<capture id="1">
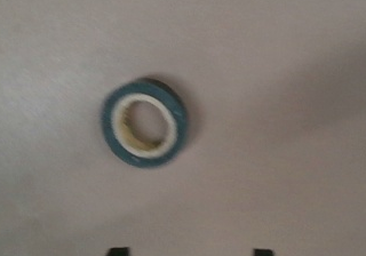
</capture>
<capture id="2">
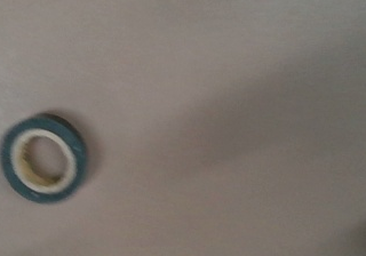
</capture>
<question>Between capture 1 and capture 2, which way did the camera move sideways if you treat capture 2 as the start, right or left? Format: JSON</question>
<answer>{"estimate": "left"}</answer>
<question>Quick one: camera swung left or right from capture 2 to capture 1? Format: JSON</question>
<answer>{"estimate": "left"}</answer>
